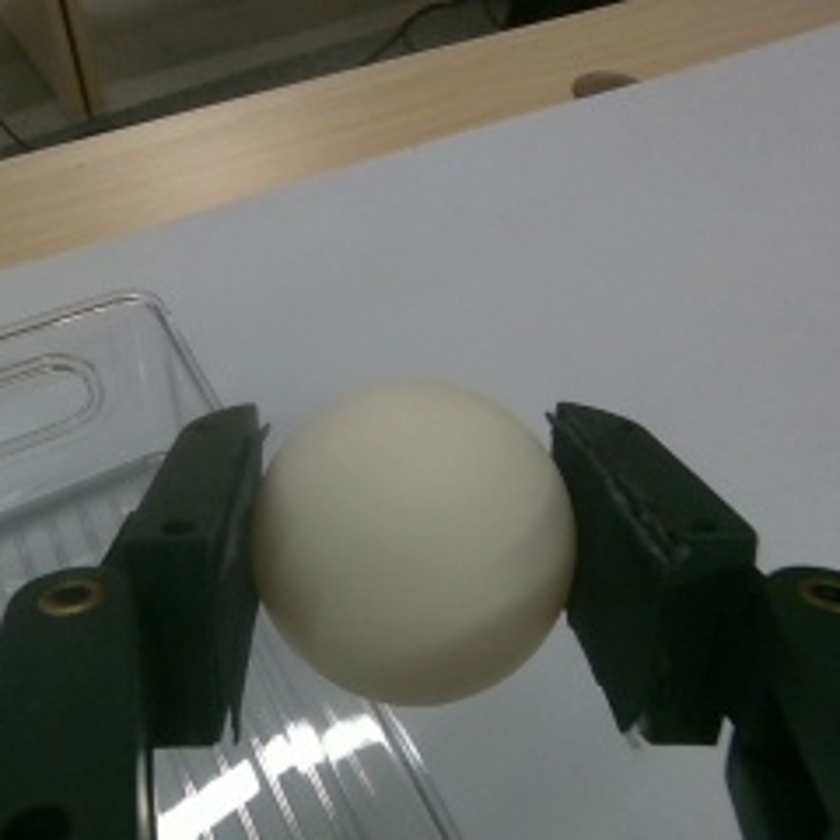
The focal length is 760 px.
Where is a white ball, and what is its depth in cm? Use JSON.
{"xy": [411, 554], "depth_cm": 7.9}
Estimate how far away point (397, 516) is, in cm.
8.0
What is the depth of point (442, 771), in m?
0.205
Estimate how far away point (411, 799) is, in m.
0.201
